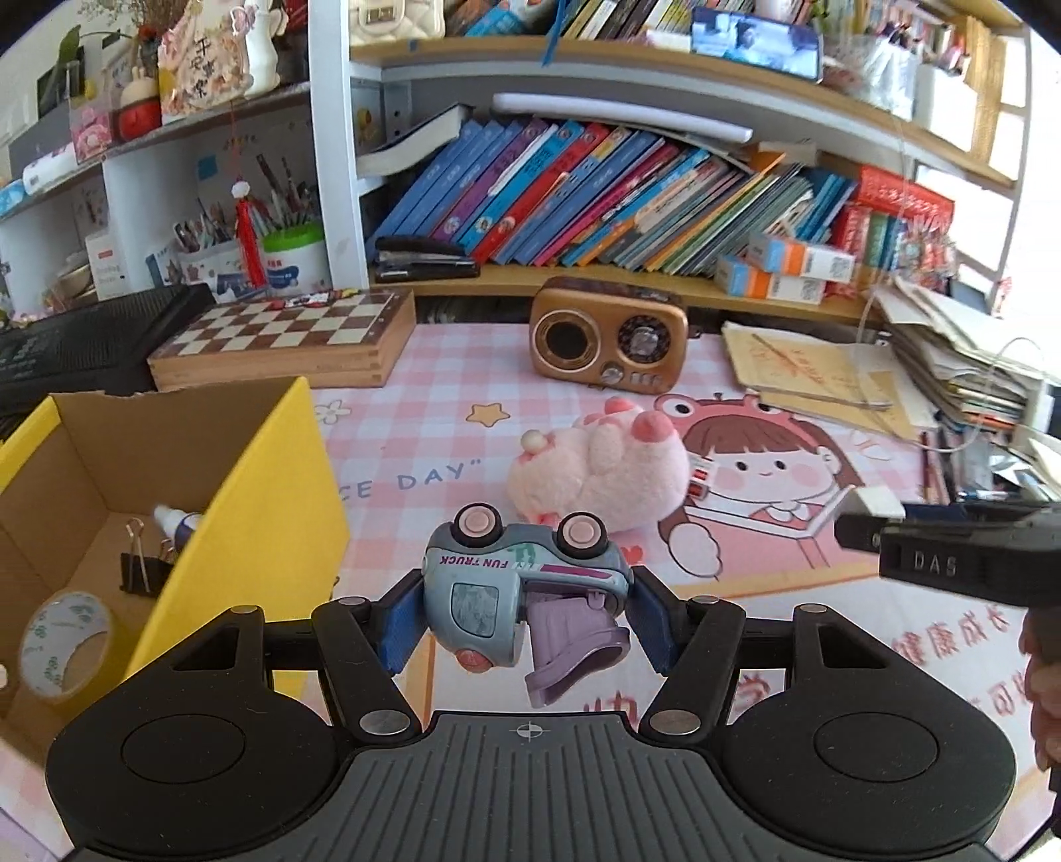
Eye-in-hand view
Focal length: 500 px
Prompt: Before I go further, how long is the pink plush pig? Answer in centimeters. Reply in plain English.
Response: Looks like 10.2 centimetres.

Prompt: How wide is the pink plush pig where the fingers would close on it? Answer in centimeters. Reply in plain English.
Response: The pink plush pig: about 7.0 centimetres.

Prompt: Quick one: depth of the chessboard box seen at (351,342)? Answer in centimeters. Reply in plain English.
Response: About 41.7 centimetres from the camera.

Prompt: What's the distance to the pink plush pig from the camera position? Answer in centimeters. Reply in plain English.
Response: Approximately 26.9 centimetres.

